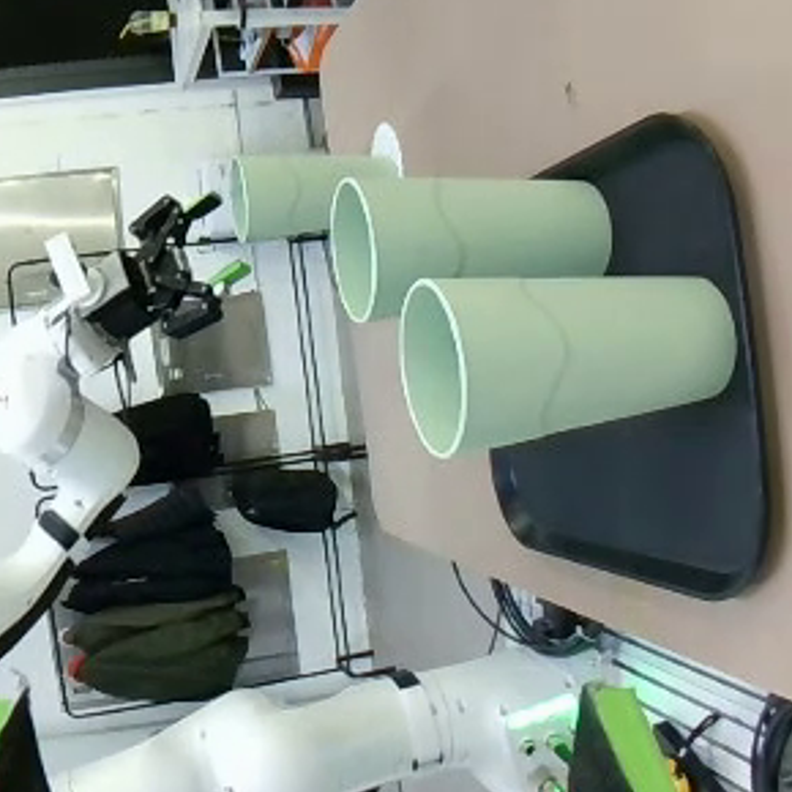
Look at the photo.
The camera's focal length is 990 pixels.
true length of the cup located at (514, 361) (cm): 17
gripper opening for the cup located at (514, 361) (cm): 7
